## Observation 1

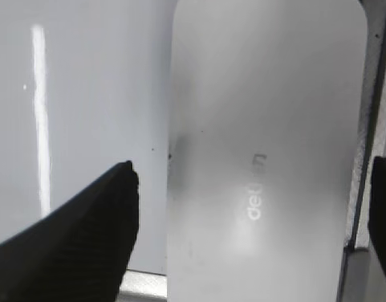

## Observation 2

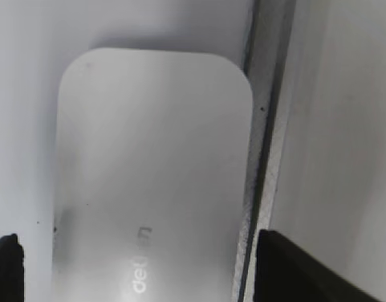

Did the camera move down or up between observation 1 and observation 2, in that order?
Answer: up
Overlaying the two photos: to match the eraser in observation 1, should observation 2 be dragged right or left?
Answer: right
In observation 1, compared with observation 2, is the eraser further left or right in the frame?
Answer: right
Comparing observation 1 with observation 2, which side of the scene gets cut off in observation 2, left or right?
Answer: left
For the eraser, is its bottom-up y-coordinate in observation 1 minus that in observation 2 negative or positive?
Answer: positive
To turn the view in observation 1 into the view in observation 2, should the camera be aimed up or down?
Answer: up
